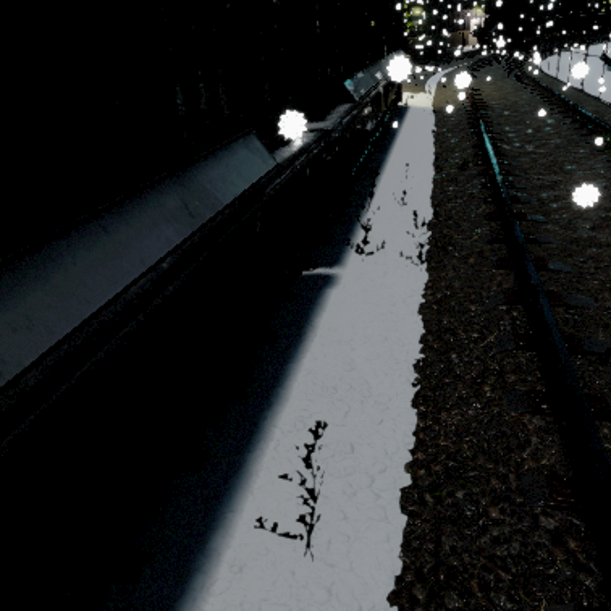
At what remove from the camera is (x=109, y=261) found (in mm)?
1806

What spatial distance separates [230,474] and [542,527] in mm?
1592

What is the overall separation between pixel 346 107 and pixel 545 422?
4209 mm

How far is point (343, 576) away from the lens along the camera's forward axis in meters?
2.41

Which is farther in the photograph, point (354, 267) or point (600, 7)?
point (600, 7)

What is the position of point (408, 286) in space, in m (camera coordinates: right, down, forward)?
(0.99, -0.19, 5.07)

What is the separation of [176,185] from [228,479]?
5.28 ft

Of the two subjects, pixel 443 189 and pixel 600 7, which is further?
pixel 600 7

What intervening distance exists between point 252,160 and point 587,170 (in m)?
6.74

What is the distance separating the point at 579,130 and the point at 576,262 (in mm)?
6943

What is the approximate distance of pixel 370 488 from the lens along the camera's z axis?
2882 mm

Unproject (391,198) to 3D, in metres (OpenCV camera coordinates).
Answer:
(1.25, -1.58, 7.60)

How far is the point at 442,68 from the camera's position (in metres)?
30.6

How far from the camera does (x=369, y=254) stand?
5.25 metres

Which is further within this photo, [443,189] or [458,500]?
[443,189]

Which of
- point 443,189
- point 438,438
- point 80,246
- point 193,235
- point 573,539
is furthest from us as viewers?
point 443,189

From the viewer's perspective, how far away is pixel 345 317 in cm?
448

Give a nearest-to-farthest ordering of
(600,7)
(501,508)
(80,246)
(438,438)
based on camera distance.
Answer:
(80,246) → (501,508) → (438,438) → (600,7)

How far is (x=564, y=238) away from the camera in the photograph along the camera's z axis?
569cm

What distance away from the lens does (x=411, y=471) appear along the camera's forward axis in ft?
9.87

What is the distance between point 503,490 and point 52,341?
234 cm

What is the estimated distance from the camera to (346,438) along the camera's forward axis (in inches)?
126

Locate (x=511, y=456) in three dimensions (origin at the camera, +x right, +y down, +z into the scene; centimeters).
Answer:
(114, 84, 294)
